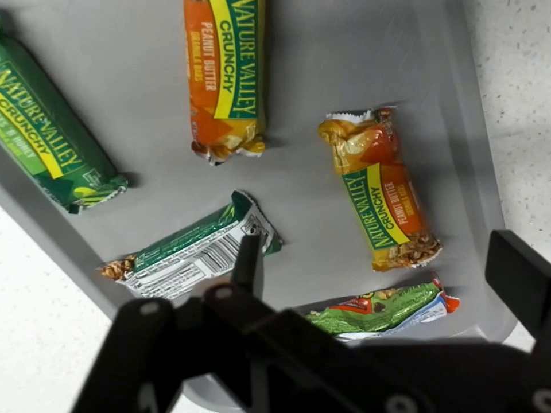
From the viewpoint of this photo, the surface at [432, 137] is 264 mm away.
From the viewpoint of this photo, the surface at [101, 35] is 238 mm away.
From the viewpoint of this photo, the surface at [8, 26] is 238 mm away.
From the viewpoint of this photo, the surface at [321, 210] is 298 mm away.
